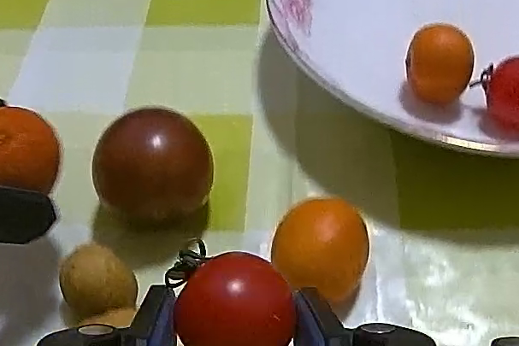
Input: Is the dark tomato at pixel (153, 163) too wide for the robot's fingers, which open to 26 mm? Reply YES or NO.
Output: YES
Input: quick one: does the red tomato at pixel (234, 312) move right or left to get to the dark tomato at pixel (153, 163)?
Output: left
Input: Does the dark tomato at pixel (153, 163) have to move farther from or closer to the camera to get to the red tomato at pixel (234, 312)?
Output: closer
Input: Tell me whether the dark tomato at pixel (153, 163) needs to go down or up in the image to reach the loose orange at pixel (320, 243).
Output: down
